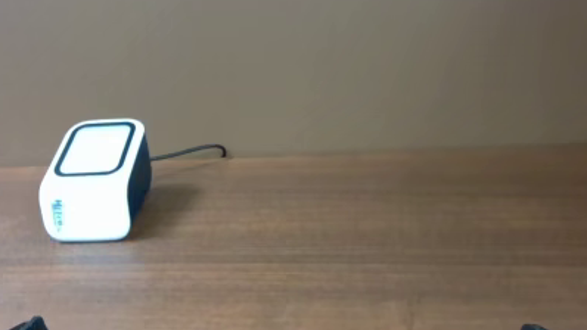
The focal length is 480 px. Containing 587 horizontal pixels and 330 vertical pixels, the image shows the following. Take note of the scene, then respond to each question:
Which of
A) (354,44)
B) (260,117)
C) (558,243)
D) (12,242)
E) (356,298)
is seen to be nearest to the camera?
(356,298)

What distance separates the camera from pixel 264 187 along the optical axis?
21.68 inches

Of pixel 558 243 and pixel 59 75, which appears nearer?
pixel 558 243

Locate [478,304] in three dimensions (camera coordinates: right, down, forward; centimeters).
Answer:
(14.0, 10.6, 36.3)

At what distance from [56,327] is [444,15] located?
49.9cm

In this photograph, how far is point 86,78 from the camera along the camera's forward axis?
0.598 metres

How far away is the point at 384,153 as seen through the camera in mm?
615

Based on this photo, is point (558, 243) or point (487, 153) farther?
point (487, 153)

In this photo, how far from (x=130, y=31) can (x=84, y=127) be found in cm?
13.4

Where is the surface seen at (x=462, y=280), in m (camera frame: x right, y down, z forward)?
(0.136, 0.094, 0.388)

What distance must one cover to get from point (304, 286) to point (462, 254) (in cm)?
14.3

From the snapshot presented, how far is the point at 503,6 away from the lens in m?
0.543

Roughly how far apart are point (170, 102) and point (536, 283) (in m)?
0.452

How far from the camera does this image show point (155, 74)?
59.2 cm

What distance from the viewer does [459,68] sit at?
0.576 meters

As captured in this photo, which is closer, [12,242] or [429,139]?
[12,242]

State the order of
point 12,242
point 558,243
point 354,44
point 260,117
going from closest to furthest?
point 558,243
point 12,242
point 354,44
point 260,117

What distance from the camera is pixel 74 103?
61.3cm

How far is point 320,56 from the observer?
57.6 cm

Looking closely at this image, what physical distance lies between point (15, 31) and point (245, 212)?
0.367m

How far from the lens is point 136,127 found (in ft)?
1.685

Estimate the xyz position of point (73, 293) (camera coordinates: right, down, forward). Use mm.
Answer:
(-187, 110, 398)

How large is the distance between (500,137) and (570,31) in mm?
143
